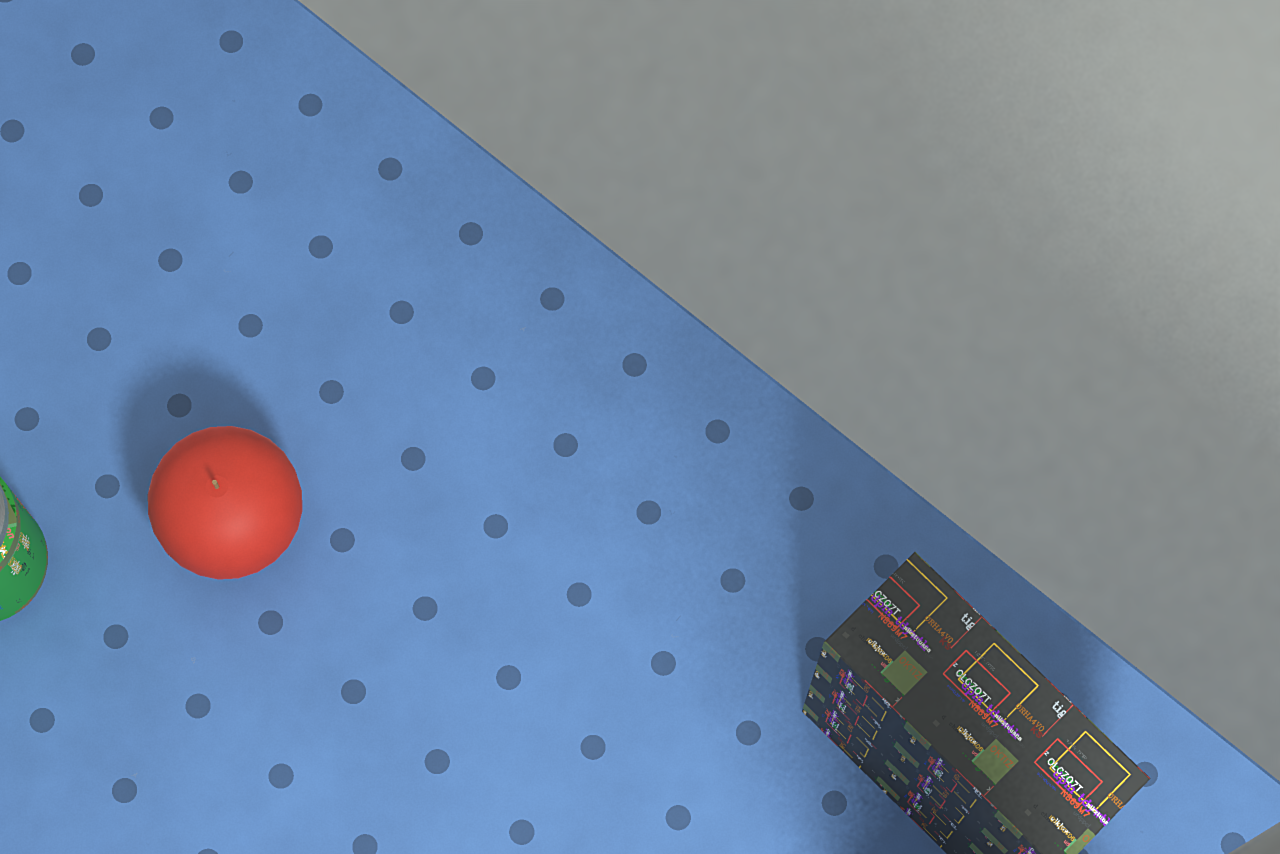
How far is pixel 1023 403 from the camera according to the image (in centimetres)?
256.9

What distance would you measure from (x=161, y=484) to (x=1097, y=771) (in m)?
0.518

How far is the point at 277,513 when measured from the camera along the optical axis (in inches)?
69.29

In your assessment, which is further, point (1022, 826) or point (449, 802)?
point (449, 802)

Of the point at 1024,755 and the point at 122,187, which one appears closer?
the point at 1024,755

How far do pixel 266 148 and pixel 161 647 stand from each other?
0.288m

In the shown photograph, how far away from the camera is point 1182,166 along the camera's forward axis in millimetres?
2616

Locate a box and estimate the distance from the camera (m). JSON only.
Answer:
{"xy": [964, 725], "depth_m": 1.588}

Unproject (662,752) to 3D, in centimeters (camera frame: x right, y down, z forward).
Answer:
(1.2, 17.4, 179.3)

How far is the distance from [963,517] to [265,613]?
86.3cm

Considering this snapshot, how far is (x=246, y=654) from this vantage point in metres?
1.805

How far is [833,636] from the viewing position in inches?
62.91

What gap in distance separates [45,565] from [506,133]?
89.7 cm

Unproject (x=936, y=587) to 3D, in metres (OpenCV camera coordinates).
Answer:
(0.142, 0.077, 1.604)

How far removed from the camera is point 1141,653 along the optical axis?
8.273 ft

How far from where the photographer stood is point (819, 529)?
1.823 m

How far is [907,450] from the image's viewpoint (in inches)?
100.75

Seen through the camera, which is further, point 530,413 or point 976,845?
point 530,413
